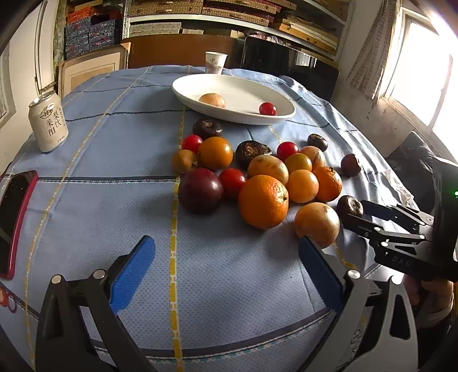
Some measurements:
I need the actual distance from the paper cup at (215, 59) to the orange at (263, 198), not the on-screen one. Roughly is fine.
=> 523 mm
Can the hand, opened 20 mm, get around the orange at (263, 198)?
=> No
